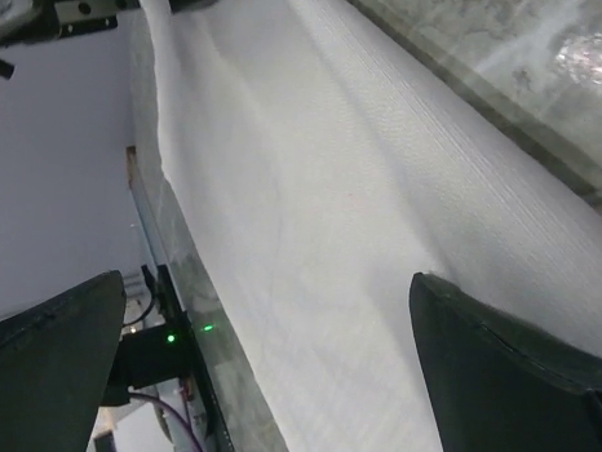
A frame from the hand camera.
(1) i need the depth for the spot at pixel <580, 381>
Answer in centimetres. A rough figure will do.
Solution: 7
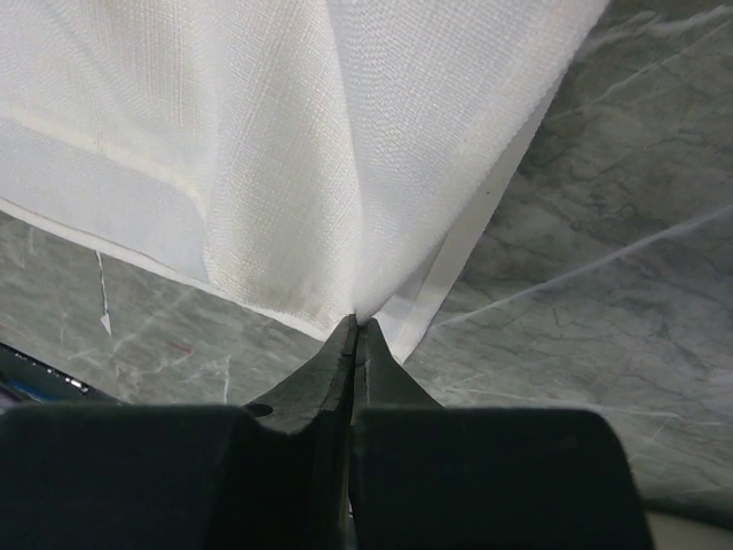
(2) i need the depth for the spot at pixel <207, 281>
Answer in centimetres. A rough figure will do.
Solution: 21
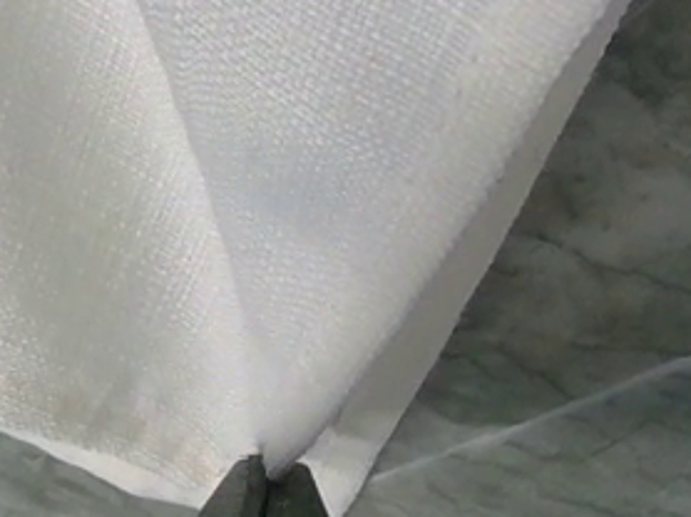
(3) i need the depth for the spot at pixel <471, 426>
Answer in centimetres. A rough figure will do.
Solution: 16
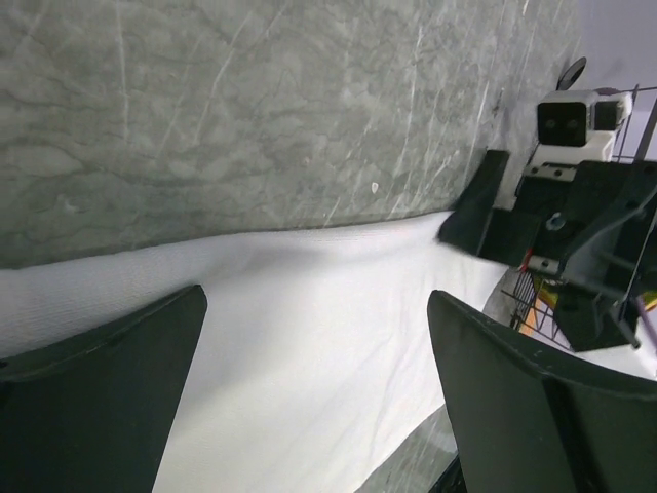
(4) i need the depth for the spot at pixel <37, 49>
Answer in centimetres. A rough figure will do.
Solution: 10
